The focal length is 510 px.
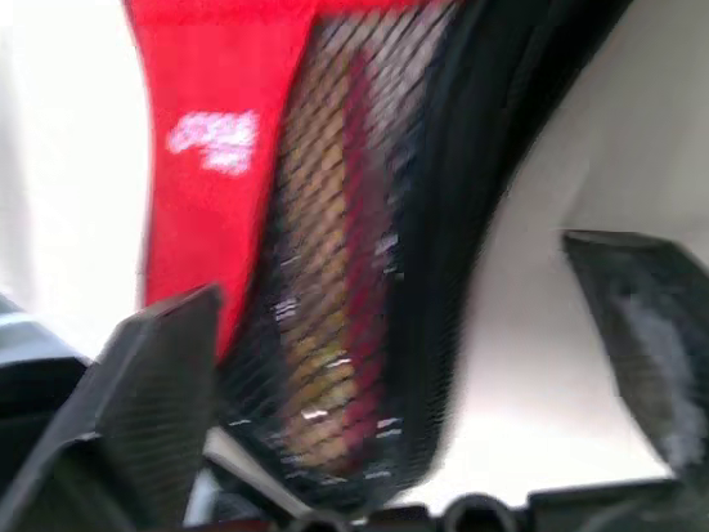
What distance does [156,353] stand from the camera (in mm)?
73

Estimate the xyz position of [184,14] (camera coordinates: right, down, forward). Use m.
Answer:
(-0.043, -0.063, 0.123)

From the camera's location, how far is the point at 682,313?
0.222 feet

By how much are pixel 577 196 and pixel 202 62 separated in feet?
0.295

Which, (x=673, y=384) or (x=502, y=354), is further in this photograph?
(x=502, y=354)

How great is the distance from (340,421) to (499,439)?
3.4cm

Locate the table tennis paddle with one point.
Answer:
(323, 329)

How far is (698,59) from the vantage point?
85 mm

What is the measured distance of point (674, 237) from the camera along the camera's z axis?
0.296ft

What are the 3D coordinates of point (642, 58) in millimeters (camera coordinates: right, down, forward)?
(50, -36, 88)

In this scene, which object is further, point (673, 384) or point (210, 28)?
point (210, 28)

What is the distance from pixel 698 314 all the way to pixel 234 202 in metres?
0.094

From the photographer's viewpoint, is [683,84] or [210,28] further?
[210,28]

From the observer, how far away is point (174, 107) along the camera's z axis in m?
0.127

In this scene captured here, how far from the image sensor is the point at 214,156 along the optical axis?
123 millimetres

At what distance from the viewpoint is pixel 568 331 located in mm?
97

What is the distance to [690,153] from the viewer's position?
8.8 centimetres

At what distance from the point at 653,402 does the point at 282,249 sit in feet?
0.251
